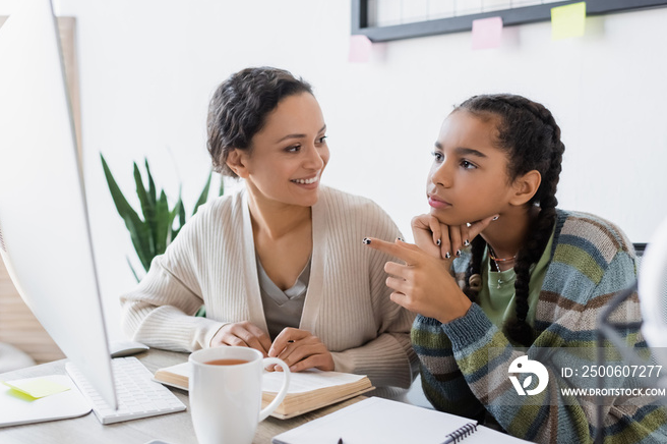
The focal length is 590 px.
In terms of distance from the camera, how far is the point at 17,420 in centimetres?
82

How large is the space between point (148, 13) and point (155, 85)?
326mm

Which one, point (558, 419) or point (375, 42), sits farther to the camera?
point (375, 42)

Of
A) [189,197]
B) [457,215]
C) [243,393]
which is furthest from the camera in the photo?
[189,197]

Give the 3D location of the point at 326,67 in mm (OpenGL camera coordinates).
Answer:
(-24, 563, -2147)

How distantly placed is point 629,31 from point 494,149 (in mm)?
738

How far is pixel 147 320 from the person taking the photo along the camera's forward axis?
51.0 inches

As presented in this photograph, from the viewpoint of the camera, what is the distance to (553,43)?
165cm

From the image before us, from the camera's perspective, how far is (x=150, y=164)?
285 centimetres

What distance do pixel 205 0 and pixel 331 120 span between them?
873mm

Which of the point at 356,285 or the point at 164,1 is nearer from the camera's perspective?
the point at 356,285

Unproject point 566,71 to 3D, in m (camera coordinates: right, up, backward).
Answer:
(0.65, 0.42, -1.64)

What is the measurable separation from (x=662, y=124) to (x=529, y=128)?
2.02 ft

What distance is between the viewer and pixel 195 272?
139cm

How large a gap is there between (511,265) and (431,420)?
18.3 inches

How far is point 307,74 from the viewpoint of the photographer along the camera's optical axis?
7.20ft

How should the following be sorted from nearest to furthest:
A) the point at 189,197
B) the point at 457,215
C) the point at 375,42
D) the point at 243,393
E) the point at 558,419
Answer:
the point at 243,393 < the point at 558,419 < the point at 457,215 < the point at 375,42 < the point at 189,197

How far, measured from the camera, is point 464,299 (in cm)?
100

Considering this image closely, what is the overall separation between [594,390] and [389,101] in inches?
48.7

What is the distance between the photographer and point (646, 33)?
151 cm

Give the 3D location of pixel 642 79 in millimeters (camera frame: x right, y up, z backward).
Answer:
(800, 368, -1531)

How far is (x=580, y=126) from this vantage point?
1.64 meters

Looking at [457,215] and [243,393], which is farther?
[457,215]
